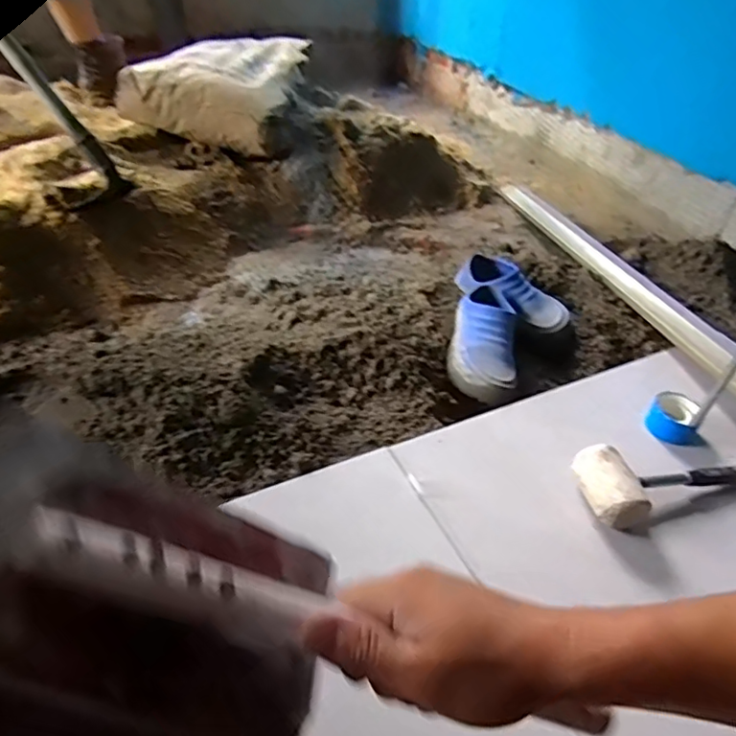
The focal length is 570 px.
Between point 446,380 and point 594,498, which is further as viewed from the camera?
point 446,380

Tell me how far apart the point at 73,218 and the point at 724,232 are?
147.5 cm

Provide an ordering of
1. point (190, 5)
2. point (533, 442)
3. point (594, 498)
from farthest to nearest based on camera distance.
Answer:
point (190, 5) → point (533, 442) → point (594, 498)

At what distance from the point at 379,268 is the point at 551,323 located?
1.473ft

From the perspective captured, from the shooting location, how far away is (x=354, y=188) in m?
1.487

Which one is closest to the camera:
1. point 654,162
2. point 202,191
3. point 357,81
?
point 202,191

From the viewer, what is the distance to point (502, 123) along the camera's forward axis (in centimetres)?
202.3

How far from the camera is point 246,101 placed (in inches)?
55.33

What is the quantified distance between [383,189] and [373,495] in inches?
40.70

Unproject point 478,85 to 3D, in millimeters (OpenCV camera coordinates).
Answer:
(396, -1009, 2039)

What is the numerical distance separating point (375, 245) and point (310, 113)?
0.418 meters

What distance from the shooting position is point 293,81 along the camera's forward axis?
157.9cm

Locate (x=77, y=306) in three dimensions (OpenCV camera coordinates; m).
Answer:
(-0.571, -0.121, 1.121)

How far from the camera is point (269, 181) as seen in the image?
4.718 ft

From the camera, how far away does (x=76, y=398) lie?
882mm

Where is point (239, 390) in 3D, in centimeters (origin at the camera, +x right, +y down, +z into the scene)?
(-19.1, 3.3, 84.5)

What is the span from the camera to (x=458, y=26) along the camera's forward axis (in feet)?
6.649

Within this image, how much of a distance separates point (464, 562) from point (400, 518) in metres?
0.097

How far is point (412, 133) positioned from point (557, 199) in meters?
0.542

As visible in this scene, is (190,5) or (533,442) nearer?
(533,442)

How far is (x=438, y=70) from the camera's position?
222.8 centimetres

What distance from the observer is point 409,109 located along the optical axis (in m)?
2.348

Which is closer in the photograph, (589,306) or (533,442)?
(533,442)
